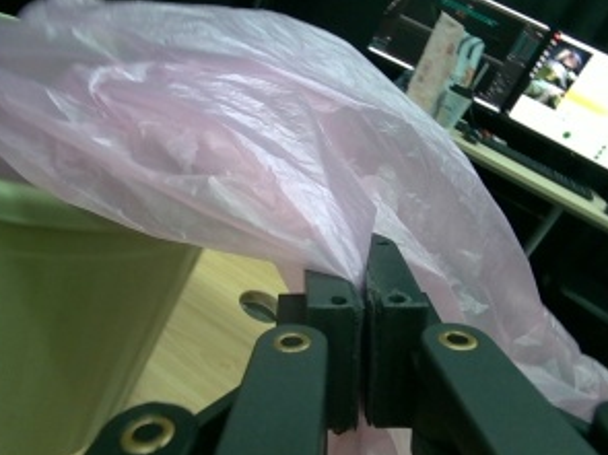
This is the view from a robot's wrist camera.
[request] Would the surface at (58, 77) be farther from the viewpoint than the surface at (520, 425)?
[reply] yes
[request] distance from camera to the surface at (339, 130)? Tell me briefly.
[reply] 138 mm from the camera.
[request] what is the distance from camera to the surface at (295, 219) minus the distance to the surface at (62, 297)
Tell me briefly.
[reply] I'd say -84 mm.
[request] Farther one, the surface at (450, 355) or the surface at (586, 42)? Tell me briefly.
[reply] Looks like the surface at (586, 42).
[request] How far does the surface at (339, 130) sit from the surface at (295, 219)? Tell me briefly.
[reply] ~49 mm
